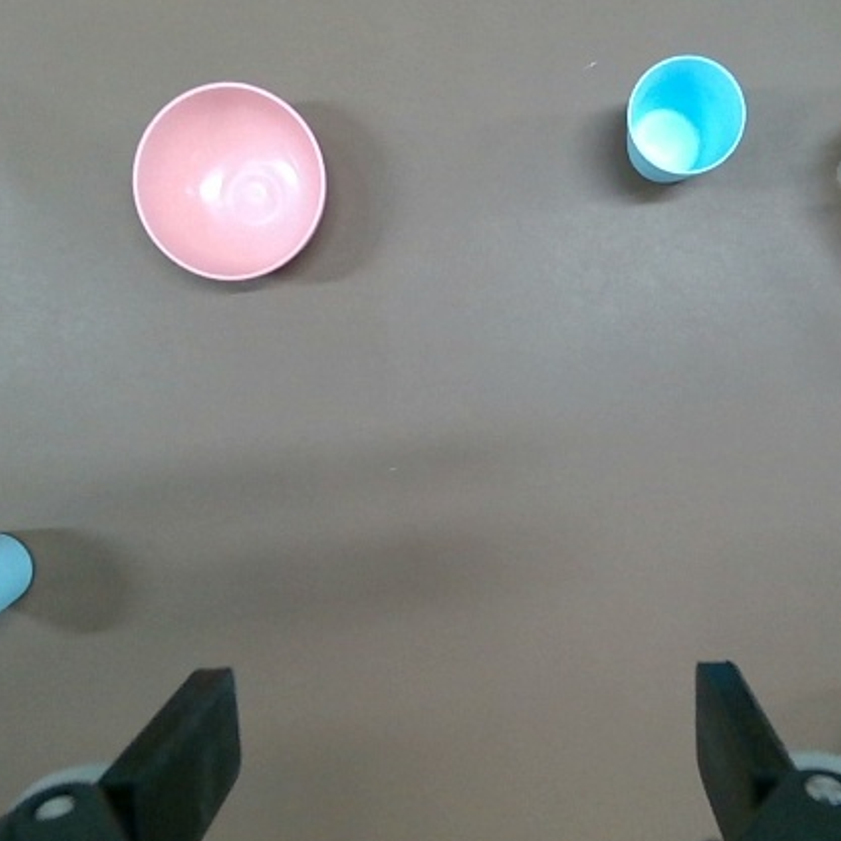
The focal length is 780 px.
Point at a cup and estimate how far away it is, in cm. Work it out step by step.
Location: (688, 103)
Edge pixels: (686, 55), (686, 176)
Size in the image = 176 - 55 = 121 px
Actual size ≈ 8.9 cm
Distance = focal length * actual size / size in the image = 780 * 8.9 / 121 = 57.4 cm
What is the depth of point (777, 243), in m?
0.589
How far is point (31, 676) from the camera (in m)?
0.618
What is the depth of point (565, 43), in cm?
58.0
